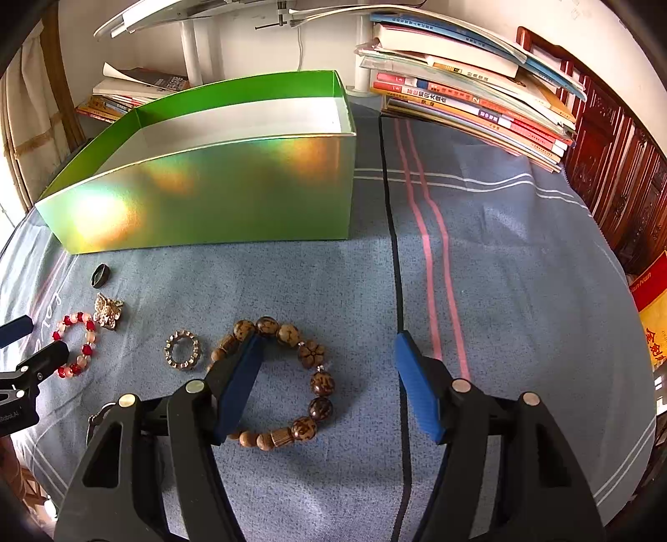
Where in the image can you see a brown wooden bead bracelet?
(287, 380)

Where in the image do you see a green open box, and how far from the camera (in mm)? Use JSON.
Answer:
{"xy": [216, 196], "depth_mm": 132}

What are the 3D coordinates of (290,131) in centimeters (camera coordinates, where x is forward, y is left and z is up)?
(27.5, 4.8, 16.8)

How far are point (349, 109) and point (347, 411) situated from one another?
164 mm

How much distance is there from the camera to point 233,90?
23.5cm

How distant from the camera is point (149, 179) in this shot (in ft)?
0.377

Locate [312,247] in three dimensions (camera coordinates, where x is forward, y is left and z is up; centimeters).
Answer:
(16.6, 1.1, 1.5)

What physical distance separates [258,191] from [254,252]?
0.149ft

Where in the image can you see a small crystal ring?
[182,349]

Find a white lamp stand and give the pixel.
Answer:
[191, 46]

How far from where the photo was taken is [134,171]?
108 millimetres

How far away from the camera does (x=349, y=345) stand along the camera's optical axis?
0.127 metres

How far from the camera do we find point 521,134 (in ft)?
0.810

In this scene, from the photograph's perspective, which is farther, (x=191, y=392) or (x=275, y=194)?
(x=275, y=194)

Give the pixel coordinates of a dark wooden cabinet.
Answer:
(617, 175)

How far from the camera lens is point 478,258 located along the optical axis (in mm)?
160

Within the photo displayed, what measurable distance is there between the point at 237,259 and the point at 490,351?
16.6cm

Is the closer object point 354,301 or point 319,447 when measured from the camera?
point 319,447

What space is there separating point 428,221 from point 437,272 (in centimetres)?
4.1

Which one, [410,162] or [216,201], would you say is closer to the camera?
[216,201]

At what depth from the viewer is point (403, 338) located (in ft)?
0.354

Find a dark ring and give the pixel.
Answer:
(100, 275)

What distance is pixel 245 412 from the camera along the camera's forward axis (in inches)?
4.13
